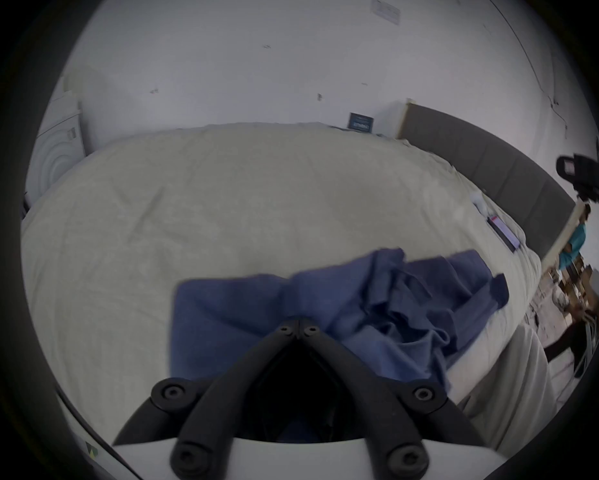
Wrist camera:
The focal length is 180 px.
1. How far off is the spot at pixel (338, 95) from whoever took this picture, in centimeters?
86.0 centimeters, roughly.
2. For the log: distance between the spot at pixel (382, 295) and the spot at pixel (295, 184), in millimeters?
Looks like 232 millimeters.
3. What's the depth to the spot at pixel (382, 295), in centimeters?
Maybe 14.4 centimeters.
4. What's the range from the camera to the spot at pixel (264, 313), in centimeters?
It's roughly 13.3 centimeters from the lens.
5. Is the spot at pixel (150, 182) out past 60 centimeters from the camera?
no
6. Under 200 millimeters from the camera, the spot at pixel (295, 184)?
no
